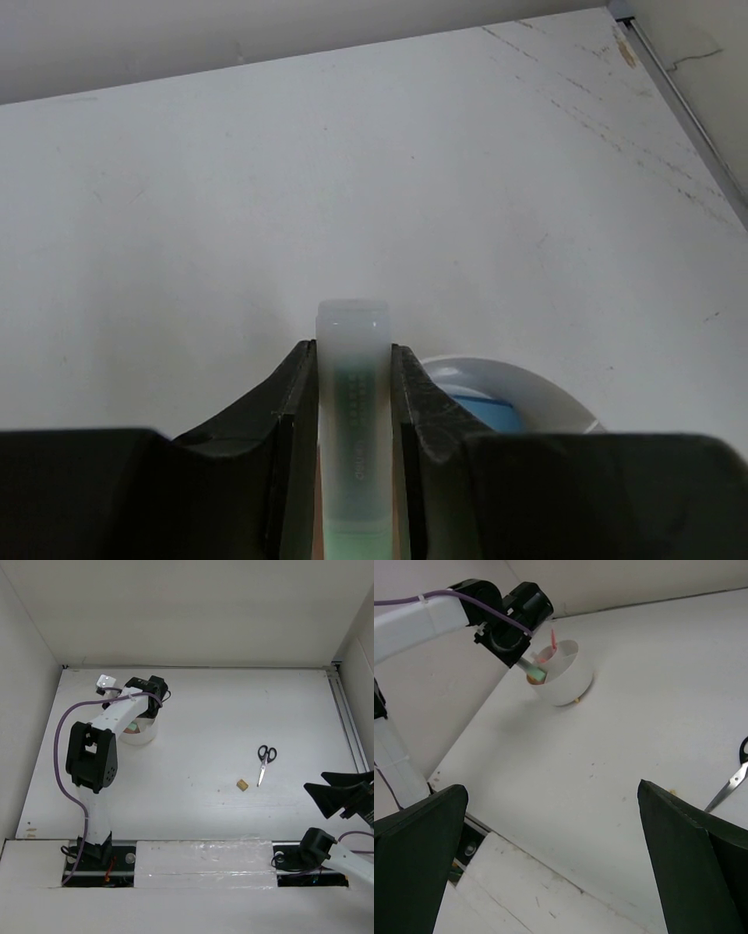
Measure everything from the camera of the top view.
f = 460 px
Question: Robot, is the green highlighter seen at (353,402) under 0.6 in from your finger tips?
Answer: No.

